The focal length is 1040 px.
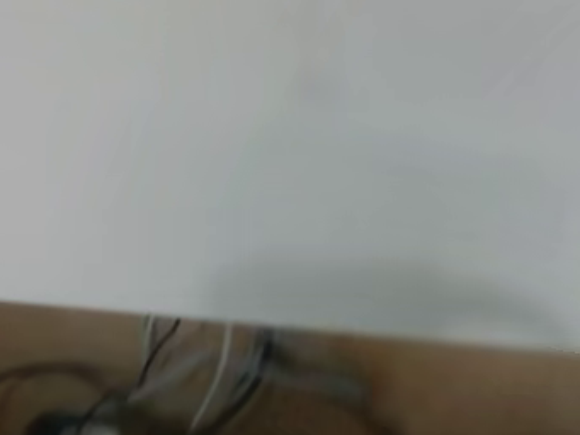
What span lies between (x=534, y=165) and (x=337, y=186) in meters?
0.084

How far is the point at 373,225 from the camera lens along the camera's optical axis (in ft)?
1.450

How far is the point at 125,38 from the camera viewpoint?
0.465 meters

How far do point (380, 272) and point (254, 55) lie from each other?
0.108m

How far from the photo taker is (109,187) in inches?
18.08

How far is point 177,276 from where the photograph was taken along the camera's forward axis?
45.1 cm

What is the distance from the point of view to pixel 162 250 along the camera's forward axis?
0.453m

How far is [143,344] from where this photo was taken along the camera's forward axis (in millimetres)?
950

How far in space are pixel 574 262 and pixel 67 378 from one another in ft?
2.085

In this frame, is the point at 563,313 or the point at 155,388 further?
the point at 155,388

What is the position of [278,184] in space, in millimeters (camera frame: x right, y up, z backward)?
(-5, 14, -450)

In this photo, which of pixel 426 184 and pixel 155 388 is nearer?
pixel 426 184

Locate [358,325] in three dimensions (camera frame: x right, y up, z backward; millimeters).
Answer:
(29, -46, -438)

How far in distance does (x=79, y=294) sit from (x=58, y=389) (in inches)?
21.10

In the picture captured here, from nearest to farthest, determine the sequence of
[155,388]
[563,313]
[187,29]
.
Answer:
[563,313] → [187,29] → [155,388]

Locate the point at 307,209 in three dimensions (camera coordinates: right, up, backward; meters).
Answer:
(0.007, 0.003, -0.447)

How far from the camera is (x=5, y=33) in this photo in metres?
0.472

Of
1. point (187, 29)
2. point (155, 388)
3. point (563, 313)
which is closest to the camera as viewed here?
point (563, 313)

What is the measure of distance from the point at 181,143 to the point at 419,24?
11.3 centimetres

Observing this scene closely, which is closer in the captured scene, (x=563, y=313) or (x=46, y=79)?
(x=563, y=313)

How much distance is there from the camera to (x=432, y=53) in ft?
1.463

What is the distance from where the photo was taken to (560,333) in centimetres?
42.6
